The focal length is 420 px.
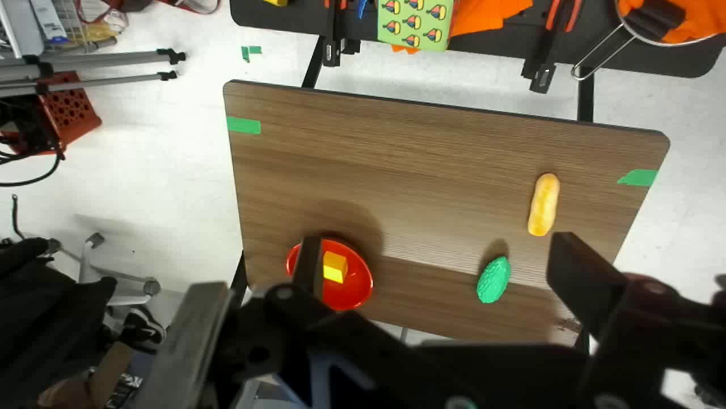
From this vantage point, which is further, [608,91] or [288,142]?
[608,91]

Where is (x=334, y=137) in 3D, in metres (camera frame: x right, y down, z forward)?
(-0.047, -0.107, 0.648)

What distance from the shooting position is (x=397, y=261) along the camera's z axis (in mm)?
743

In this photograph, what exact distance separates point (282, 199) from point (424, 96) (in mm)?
688

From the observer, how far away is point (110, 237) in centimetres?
203.6

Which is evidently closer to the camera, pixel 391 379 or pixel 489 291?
pixel 391 379

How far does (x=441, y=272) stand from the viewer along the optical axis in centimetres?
73.1

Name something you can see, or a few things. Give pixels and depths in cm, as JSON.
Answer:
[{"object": "block", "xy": [335, 267], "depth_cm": 73.4}, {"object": "table", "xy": [430, 221], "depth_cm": 68.2}, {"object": "bowl", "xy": [357, 289], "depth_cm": 76.6}]

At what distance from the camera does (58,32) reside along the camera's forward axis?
1.031 m

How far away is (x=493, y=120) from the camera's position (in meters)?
0.574

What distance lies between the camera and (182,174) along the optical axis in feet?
5.572

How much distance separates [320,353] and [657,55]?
639 mm

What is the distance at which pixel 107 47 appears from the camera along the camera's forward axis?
1443mm

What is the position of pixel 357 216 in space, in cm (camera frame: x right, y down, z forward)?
(-1.3, 1.8, 71.5)

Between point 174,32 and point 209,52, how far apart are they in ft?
0.423

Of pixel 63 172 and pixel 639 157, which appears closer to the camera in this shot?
pixel 639 157

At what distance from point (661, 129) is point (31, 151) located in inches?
80.25

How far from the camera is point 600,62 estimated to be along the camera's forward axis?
1.869 ft
